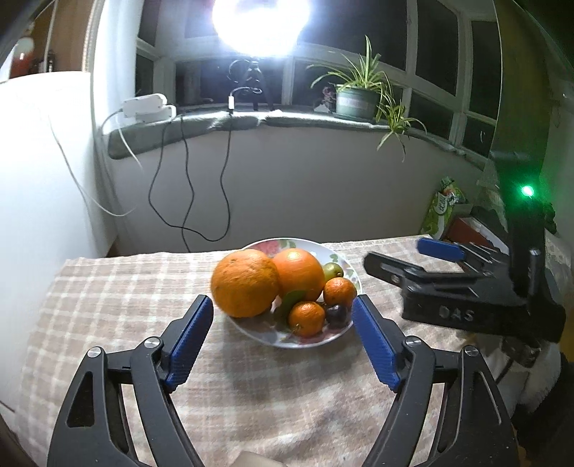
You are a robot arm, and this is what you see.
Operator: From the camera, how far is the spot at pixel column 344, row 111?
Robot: Approx. 58.4 centimetres
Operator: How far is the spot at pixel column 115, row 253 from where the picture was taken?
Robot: Approx. 58.7 centimetres
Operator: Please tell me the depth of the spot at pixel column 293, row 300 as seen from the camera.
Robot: Approx. 22.1 centimetres
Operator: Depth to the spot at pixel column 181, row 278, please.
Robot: Approx. 29.7 centimetres
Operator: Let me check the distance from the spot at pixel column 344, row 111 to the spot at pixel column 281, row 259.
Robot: Approx. 56.9 centimetres
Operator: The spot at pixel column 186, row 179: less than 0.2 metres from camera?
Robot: No
